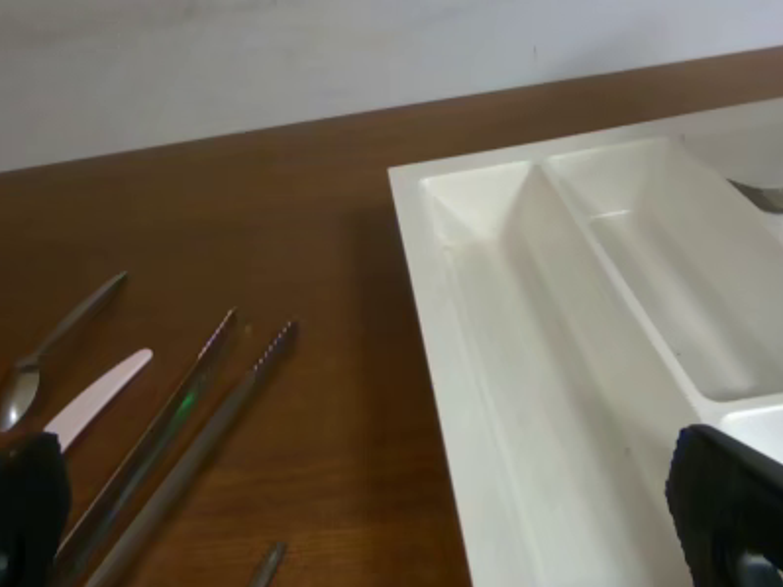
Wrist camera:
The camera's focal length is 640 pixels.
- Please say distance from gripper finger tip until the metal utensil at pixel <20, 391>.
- 0.331 m.
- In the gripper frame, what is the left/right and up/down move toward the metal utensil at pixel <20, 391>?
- Left: 0.199 m, down: 0.162 m.
